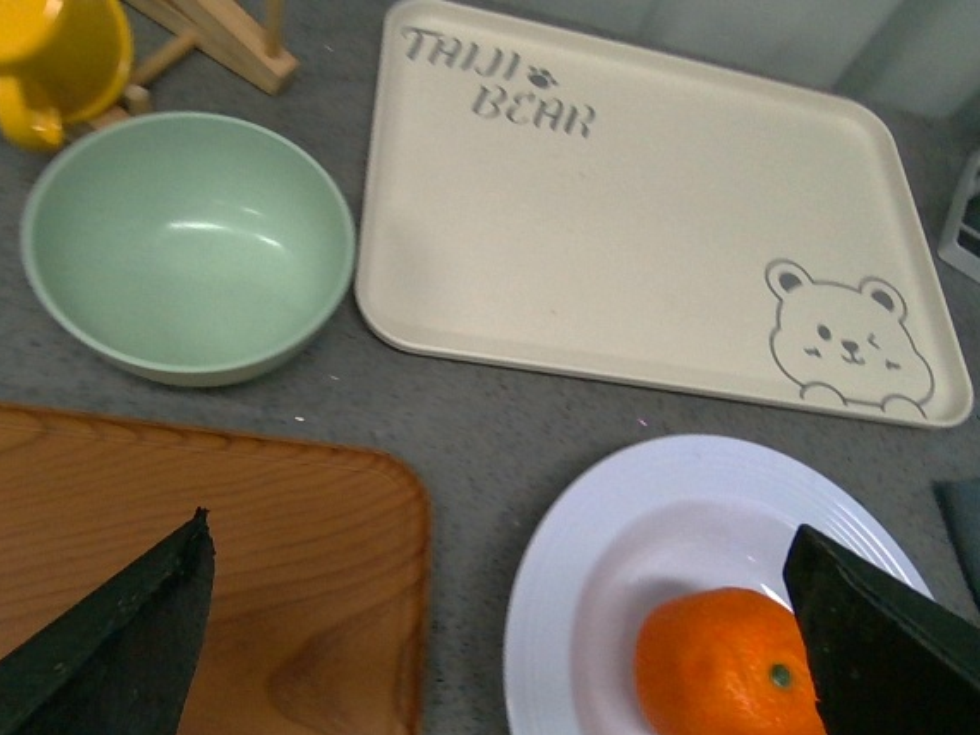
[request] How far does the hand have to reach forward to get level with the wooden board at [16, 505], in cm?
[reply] Roughly 14.2 cm.
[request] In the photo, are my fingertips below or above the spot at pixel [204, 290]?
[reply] Below.
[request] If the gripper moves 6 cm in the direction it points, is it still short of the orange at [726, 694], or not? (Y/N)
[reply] Y.
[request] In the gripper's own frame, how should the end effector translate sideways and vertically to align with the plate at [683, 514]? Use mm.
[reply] Right by 111 mm, down by 133 mm.
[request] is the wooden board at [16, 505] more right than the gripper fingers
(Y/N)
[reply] N.
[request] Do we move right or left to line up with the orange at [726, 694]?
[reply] Right.
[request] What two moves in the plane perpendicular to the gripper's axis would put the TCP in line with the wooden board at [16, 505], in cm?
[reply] Left by 17.6 cm, down by 9.9 cm.
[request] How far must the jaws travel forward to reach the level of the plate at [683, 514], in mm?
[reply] Roughly 181 mm.
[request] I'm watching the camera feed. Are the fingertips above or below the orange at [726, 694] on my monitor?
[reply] Above.
